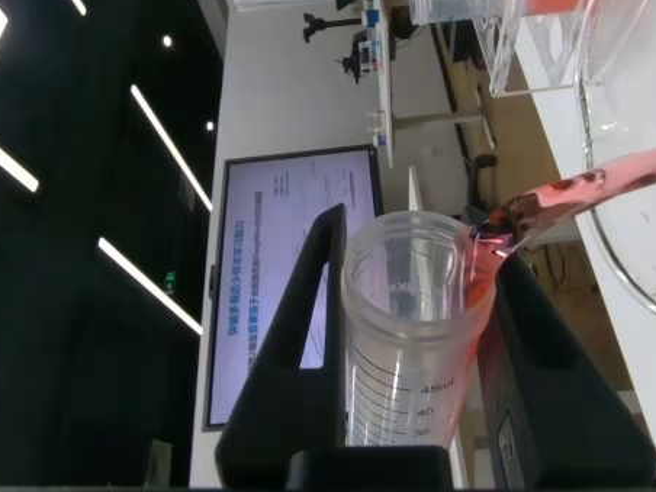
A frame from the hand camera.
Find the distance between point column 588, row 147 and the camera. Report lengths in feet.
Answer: 1.0
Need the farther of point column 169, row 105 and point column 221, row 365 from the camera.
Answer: point column 169, row 105
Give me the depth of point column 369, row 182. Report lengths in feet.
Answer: 11.1
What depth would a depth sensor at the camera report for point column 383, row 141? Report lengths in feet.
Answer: 10.3
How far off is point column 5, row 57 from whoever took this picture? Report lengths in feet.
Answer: 12.5
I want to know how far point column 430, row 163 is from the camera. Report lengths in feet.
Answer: 12.7
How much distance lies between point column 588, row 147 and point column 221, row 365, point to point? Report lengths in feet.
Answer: 9.3
